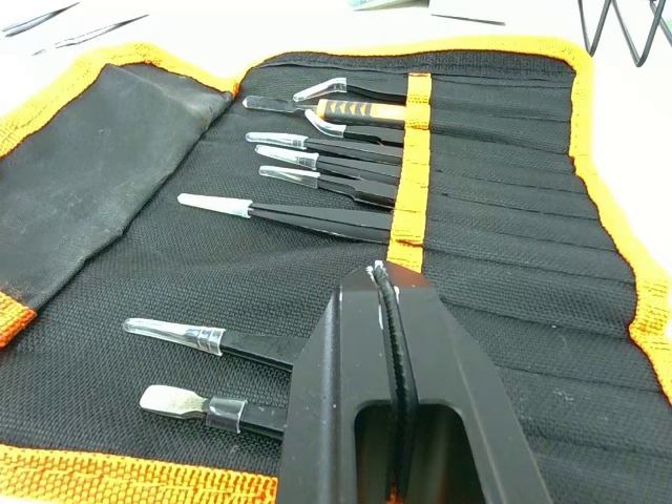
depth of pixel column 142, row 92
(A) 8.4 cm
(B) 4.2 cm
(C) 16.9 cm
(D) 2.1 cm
C
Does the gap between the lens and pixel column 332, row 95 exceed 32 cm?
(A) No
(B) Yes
A
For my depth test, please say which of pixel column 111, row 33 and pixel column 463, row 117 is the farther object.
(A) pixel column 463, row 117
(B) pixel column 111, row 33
B
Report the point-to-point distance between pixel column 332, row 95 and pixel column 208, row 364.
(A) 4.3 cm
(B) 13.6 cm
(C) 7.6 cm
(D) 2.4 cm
B
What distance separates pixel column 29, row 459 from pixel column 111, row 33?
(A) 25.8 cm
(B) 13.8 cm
A
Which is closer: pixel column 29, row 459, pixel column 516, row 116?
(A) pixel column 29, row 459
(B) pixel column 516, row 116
A
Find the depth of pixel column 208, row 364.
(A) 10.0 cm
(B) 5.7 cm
A
